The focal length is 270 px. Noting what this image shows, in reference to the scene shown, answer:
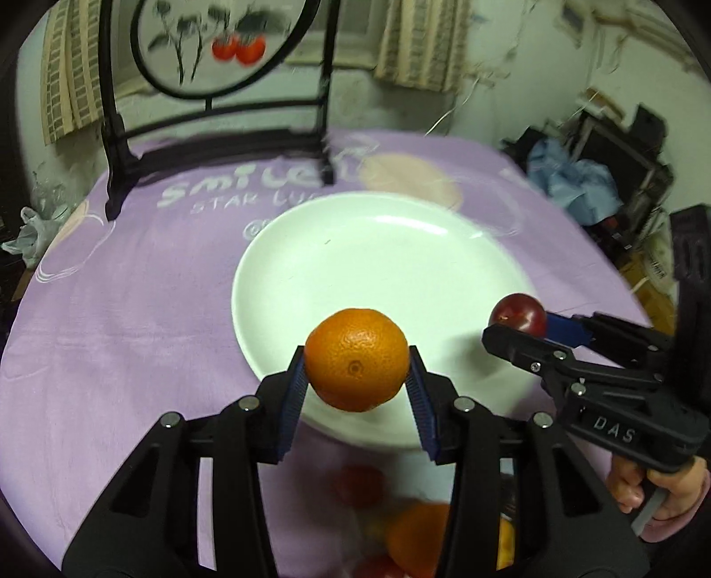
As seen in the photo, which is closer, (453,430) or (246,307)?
(453,430)

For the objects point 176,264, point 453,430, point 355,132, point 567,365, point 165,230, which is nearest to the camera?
point 453,430

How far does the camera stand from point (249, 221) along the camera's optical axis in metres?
0.277

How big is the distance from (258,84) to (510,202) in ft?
2.850

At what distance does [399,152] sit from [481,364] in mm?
373

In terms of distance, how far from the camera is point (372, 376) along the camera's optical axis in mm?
100

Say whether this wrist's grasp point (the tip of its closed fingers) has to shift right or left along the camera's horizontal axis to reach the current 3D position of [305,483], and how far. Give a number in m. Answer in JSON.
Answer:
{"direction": "left", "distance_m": 0.030}

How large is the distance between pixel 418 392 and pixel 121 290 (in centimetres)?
27.3

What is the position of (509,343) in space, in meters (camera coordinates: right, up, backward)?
(0.080, -0.032, -0.123)

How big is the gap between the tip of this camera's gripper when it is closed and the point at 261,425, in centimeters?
6.7

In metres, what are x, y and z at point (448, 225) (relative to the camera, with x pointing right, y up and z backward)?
(0.101, 0.062, -0.280)

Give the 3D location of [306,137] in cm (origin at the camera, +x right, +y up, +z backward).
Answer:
(-7.2, 21.4, -35.9)

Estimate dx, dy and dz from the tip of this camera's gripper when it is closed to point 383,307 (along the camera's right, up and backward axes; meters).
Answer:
(0.023, 0.015, -0.093)

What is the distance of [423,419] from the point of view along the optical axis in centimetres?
8.4

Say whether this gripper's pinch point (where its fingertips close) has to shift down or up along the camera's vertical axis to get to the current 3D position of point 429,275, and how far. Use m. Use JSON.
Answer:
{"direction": "up", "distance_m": 0.041}

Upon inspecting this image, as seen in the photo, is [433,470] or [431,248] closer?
[433,470]

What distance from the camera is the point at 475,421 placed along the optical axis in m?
0.067

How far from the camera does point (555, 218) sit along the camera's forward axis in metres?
0.381

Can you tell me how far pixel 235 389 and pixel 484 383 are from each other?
0.179 m

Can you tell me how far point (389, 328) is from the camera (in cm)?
10.9

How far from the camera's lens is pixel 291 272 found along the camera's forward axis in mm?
232

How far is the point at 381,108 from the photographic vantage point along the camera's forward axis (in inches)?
35.17

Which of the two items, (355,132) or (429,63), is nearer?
(355,132)

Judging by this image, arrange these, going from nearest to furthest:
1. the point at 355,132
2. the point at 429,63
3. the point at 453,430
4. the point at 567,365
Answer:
the point at 453,430, the point at 567,365, the point at 355,132, the point at 429,63

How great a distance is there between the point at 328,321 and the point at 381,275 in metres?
0.143

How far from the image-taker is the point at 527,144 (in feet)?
2.862

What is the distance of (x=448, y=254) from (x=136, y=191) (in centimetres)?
45.8
